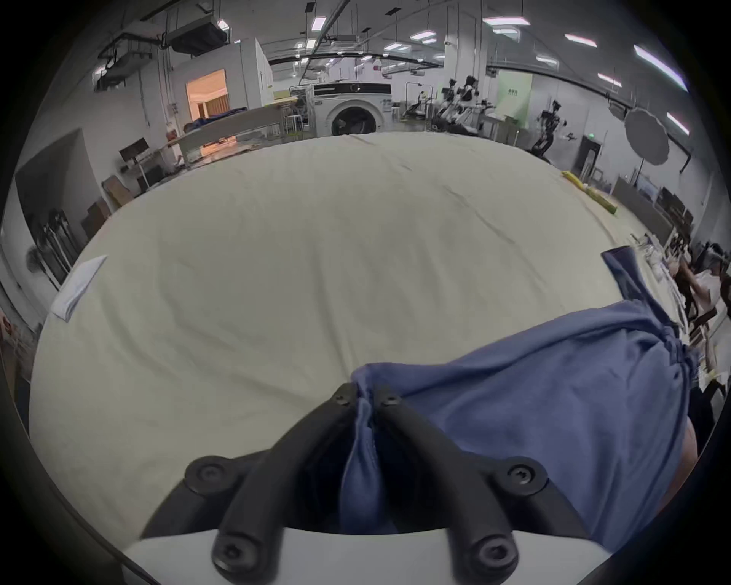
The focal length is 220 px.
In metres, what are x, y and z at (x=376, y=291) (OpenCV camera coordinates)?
(0.007, -0.001, 0.155)

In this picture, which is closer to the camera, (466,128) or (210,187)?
(210,187)

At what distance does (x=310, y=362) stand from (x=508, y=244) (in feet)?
0.740

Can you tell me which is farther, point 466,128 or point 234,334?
point 466,128

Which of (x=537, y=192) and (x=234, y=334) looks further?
(x=537, y=192)

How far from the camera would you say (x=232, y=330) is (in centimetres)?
13.0

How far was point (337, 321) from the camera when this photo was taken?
0.453 feet

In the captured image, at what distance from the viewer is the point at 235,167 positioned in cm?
40.2

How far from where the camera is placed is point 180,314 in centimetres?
13.4

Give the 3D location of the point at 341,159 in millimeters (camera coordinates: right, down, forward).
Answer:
(-47, -256, 362)

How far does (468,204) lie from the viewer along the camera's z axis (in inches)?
9.93

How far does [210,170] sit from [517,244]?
2.299 feet

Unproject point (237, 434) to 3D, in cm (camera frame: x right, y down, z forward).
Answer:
(-7.1, 7.8, 8.8)

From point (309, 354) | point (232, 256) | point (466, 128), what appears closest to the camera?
point (309, 354)

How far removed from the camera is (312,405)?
10.4 cm

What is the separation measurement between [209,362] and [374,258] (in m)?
0.147

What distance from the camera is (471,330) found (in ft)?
0.445

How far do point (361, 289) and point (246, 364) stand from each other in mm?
93

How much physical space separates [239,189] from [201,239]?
0.475 ft

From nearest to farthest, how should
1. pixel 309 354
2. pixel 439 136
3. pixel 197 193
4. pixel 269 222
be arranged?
pixel 309 354
pixel 269 222
pixel 197 193
pixel 439 136

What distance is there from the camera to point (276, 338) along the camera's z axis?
12.8 centimetres

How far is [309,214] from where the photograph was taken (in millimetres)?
223

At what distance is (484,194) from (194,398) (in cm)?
40.9
